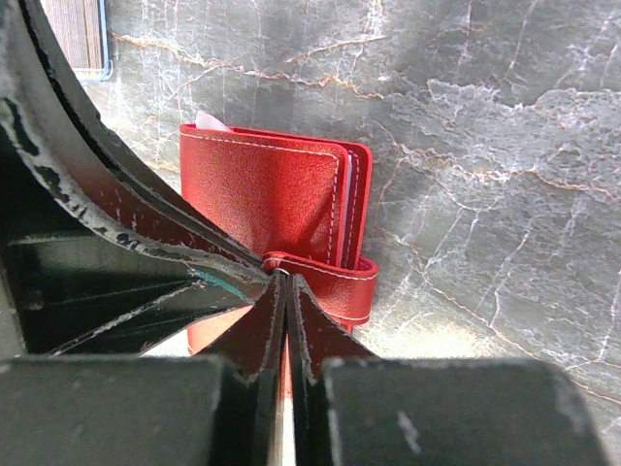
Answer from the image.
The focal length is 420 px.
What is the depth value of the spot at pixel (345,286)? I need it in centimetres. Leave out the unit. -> 14.4
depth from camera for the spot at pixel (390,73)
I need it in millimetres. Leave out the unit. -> 135
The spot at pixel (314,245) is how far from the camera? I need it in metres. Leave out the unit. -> 0.146
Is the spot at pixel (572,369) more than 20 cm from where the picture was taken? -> No
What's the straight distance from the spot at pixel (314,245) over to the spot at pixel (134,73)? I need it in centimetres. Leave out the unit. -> 11.8
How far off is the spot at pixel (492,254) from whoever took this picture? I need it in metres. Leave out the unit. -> 0.135
